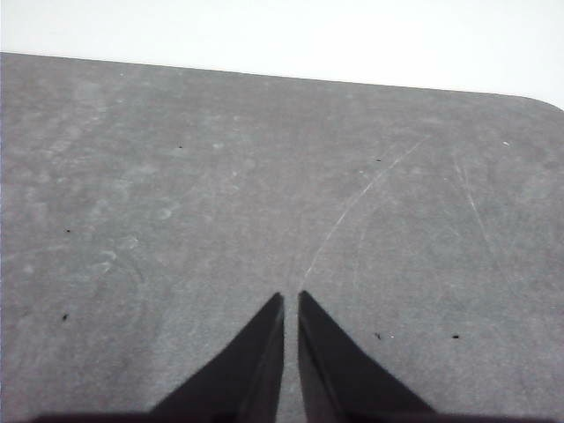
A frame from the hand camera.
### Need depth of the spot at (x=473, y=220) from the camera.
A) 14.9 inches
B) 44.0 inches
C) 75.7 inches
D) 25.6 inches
A

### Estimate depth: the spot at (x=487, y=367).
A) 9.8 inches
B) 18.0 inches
A

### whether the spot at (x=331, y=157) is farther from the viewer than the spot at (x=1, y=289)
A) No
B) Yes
B

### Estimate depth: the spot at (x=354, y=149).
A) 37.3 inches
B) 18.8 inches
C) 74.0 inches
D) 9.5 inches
B

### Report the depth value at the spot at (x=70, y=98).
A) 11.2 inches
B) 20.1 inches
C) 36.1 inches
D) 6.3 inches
B

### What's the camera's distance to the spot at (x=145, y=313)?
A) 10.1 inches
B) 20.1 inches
A

